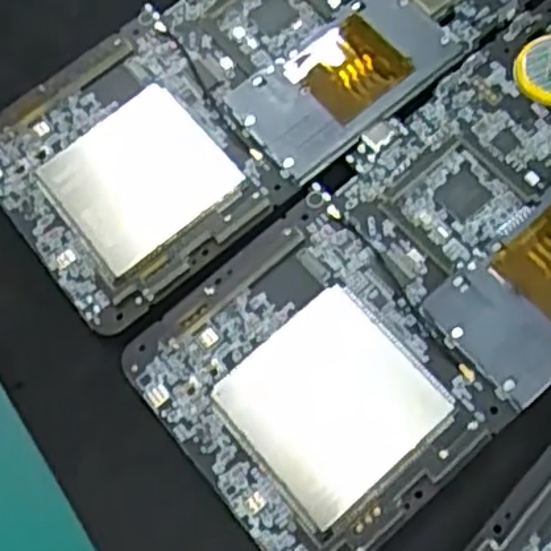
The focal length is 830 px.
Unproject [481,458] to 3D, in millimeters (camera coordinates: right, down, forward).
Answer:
(46, 40, 184)

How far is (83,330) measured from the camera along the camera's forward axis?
206 millimetres

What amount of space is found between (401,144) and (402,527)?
0.09 meters

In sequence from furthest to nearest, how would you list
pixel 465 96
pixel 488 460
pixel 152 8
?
1. pixel 152 8
2. pixel 465 96
3. pixel 488 460

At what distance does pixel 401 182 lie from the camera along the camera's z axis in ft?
0.66

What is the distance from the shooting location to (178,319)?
0.658 feet

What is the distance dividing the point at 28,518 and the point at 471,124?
14.4cm

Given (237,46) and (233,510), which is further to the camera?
(237,46)

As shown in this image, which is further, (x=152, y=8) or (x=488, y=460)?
(x=152, y=8)

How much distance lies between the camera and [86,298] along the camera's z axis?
0.677 ft

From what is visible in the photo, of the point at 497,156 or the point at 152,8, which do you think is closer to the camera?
the point at 497,156

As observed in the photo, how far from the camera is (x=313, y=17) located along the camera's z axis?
22.0cm

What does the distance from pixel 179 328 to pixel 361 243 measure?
48 millimetres

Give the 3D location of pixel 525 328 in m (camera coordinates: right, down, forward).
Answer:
(0.056, 0.012, 0.183)

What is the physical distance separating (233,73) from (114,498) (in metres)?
0.11

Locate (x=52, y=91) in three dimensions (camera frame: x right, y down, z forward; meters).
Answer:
(-0.061, -0.050, 0.224)

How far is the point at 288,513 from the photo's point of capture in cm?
18.4

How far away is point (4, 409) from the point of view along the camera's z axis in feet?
0.70

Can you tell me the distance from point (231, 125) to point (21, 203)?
5.8cm

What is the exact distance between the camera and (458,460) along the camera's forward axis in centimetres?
18.0

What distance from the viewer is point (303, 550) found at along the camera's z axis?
181 millimetres

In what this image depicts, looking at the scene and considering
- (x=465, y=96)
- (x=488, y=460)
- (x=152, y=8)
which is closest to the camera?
(x=488, y=460)

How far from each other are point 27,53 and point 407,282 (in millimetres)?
129
